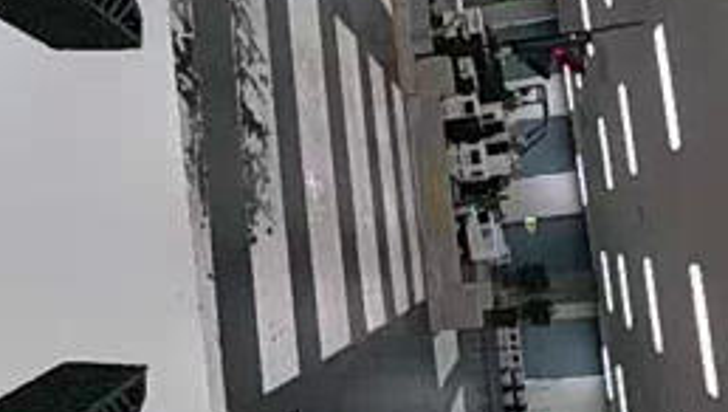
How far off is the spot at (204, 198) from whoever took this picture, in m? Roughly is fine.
2.24 meters

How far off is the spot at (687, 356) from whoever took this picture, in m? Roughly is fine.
6.54 meters

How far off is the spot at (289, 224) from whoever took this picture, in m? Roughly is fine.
2.99 meters

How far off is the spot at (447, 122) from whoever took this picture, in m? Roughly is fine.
9.21 meters

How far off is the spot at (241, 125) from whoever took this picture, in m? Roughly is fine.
2.60 meters

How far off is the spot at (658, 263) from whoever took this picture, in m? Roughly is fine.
7.47 meters

